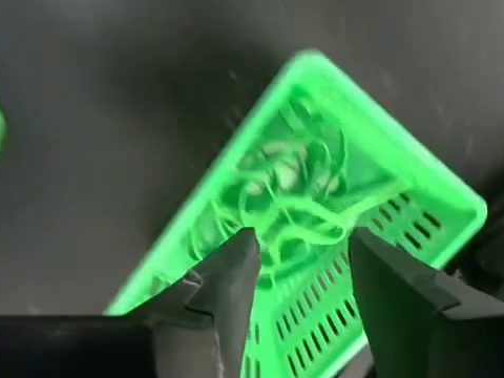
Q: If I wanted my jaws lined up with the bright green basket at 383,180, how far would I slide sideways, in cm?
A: Taken left-right from the claw, the bright green basket at 383,180 is located 4.9 cm right.
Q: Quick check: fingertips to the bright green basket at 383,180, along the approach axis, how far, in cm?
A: In the gripper's forward direction, the gap from the tips to the bright green basket at 383,180 measures 8.3 cm.
